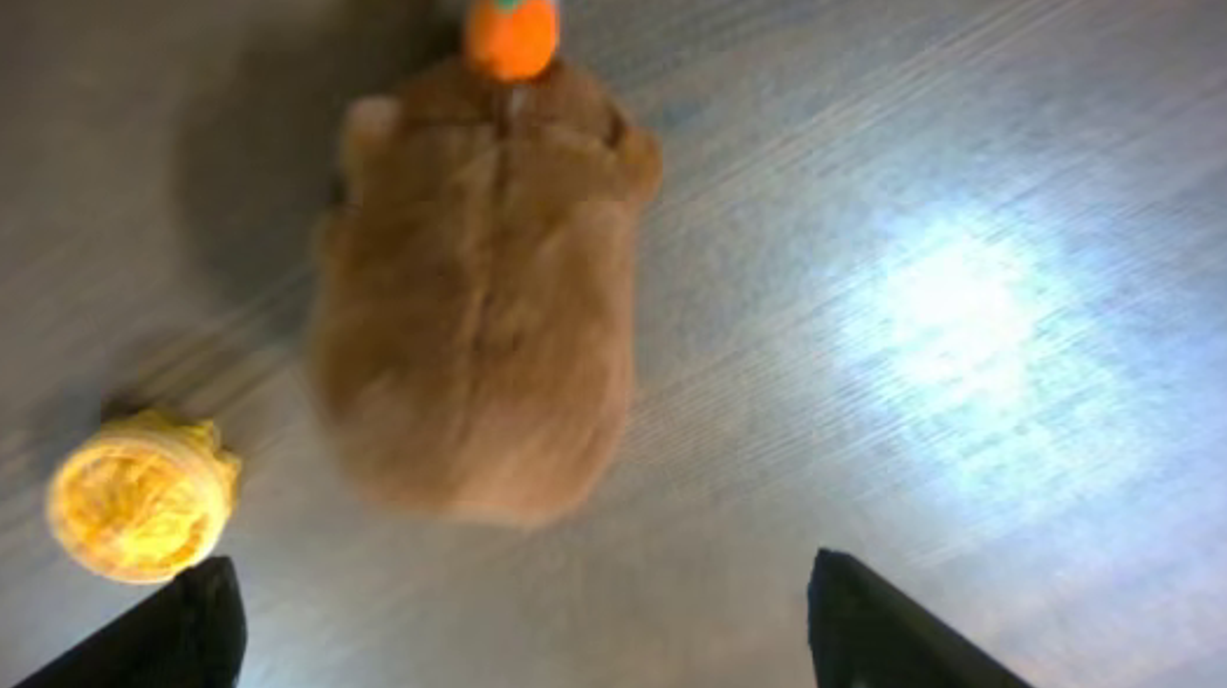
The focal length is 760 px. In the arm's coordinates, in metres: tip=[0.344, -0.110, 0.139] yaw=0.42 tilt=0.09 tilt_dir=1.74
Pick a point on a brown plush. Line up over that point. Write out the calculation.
Brown plush: pixel (478, 237)
Spot straight below the gripper: (500, 396)
Gap right in the image ≈ -0.004 m
Gap up in the image ≈ 0.029 m
Image right, in the arm's axes = (cos(yaw), sin(yaw)) = (cos(0.42), sin(0.42)) = (0.913, 0.408)
Image up, in the arm's axes = (-sin(yaw), cos(yaw)) = (-0.408, 0.913)
Move = gap right × image right + gap up × image up = -0.004 × (0.913, 0.408) + 0.029 × (-0.408, 0.913) = (-0.015, 0.025) m
Target = tip + move = (0.344, -0.110) + (-0.015, 0.025) = (0.329, -0.085) m
Length of the move = √((-0.015)² + 0.025²) = 0.029 m
Already lined up (within 0.02 m)? 0.029 ≥ 0.02, so no
